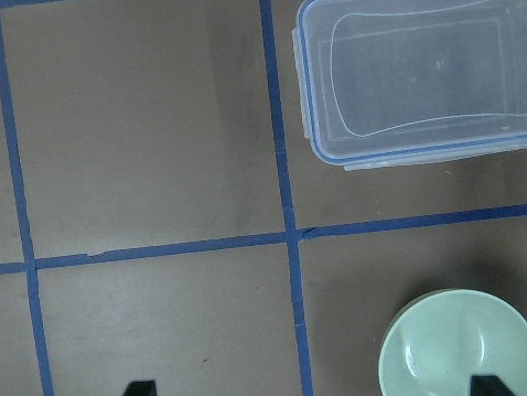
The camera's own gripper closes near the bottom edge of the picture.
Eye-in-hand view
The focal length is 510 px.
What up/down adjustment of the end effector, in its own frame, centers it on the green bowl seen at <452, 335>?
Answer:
down by 9.9 centimeters
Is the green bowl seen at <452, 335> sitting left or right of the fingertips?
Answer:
right
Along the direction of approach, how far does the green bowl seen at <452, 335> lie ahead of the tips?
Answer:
30.8 centimeters
